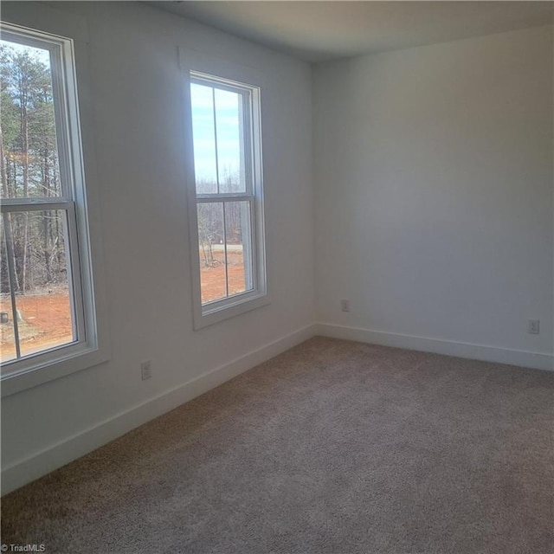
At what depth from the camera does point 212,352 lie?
353cm

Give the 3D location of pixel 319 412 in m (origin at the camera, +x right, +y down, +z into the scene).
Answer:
(0.28, 0.87, 3.12)

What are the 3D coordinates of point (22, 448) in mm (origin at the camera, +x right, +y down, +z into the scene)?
(-1243, 841, 2375)

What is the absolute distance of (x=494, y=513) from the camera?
6.97ft

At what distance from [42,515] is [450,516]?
1797 millimetres

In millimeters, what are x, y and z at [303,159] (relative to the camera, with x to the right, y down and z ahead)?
(241, -1073, 4438)

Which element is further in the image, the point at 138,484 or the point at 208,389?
the point at 208,389

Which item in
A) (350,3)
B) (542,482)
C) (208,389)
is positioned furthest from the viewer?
(208,389)

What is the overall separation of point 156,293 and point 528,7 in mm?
2930

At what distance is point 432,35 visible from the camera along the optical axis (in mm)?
3547

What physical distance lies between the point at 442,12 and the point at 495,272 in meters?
1.93

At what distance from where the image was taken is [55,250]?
2529 mm

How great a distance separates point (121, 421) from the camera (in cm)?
287

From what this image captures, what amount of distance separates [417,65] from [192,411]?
3.18 meters

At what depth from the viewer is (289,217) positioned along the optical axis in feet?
14.1

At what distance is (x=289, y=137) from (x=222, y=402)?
91.0 inches

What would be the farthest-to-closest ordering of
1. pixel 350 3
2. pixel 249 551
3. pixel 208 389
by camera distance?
pixel 208 389 → pixel 350 3 → pixel 249 551

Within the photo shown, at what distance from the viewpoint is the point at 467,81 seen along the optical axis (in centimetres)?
374

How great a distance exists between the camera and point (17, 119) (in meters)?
2.31

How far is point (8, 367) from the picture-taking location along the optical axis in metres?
2.33

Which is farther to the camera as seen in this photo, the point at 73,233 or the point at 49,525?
the point at 73,233

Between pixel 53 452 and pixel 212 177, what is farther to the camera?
pixel 212 177

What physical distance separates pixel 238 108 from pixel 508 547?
10.6ft
